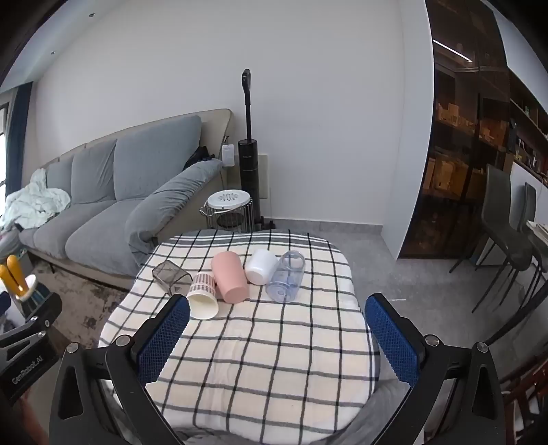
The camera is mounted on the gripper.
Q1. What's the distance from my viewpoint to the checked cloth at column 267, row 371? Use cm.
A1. 30.6 centimetres.

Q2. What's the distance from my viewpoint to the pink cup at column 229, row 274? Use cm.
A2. 43.1 centimetres.

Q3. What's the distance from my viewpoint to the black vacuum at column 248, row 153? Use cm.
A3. 107.9 centimetres.

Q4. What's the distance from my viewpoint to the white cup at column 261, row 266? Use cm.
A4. 46.0 centimetres.

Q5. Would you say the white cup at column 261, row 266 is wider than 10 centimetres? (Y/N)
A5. N.

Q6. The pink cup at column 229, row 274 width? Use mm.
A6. 63 millimetres.

